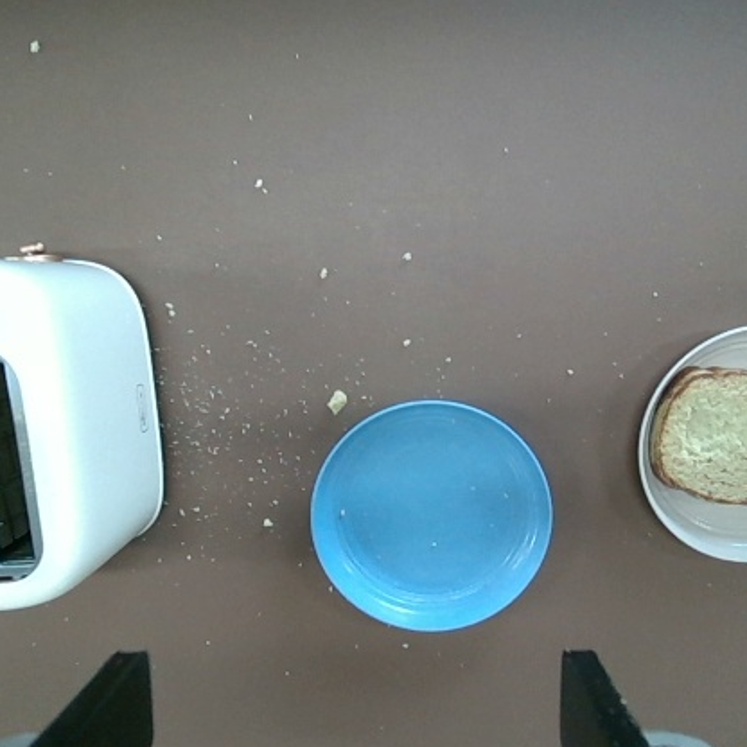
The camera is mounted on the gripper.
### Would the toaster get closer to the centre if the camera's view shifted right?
No.

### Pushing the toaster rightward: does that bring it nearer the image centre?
Yes.

